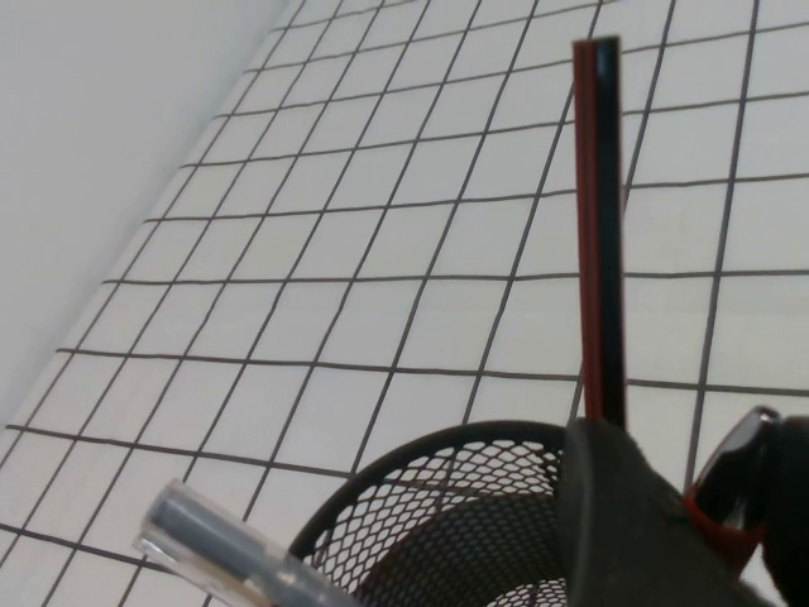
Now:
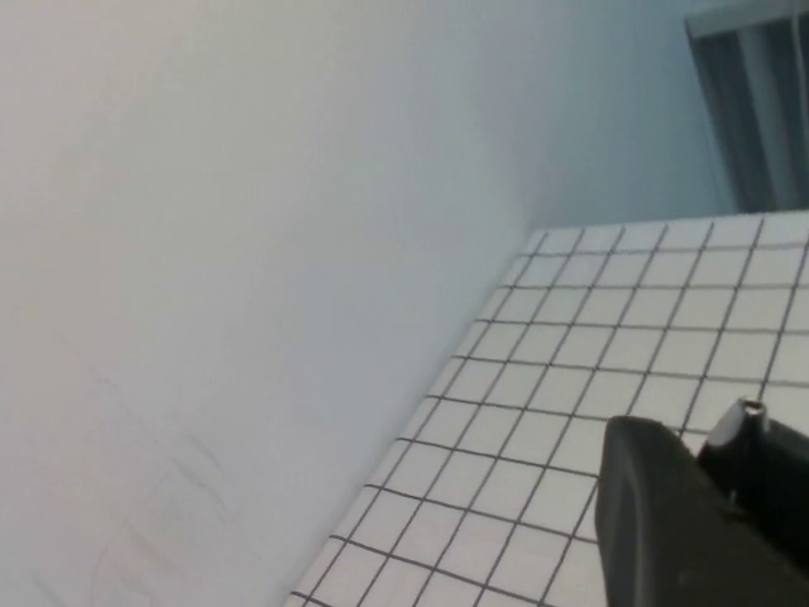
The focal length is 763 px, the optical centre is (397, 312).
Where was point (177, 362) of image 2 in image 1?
out of view
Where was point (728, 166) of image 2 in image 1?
out of view
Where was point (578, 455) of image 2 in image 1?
[379, 191]
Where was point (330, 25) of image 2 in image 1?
out of view
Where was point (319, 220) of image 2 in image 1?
out of view
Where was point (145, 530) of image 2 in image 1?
out of view
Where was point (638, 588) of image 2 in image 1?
on the gripper
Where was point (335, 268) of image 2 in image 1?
out of view
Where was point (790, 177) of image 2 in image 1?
out of view
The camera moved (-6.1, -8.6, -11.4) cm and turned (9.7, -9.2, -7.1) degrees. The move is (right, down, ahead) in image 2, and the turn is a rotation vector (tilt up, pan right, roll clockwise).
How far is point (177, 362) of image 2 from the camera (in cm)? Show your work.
Match in image 1: out of view, so can't triangulate
Estimated depth ≈ 44.4 cm
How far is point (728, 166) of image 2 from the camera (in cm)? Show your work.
Match in image 1: out of view, so can't triangulate
Estimated depth ≈ 104.2 cm
